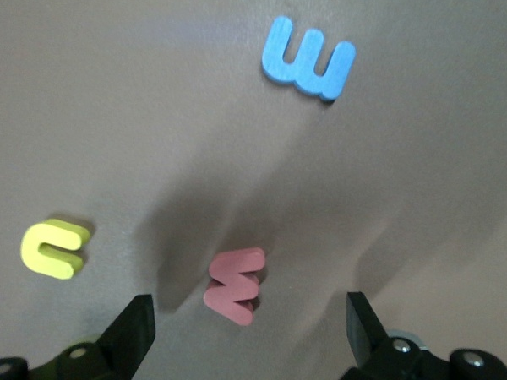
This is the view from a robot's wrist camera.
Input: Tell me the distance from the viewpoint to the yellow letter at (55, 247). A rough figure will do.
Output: 15 centimetres
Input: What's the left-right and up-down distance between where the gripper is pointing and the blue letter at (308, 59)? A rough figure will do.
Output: 3 centimetres right, then 11 centimetres up
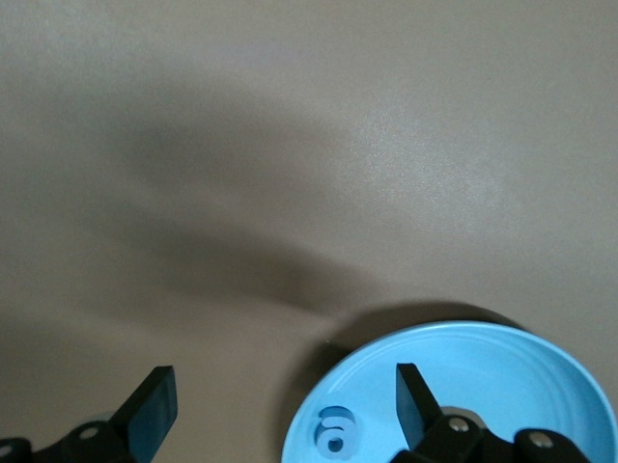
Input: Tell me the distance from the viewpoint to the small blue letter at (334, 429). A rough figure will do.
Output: 23 centimetres
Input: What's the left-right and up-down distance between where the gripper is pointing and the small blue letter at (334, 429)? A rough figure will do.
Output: 3 centimetres right, then 7 centimetres down
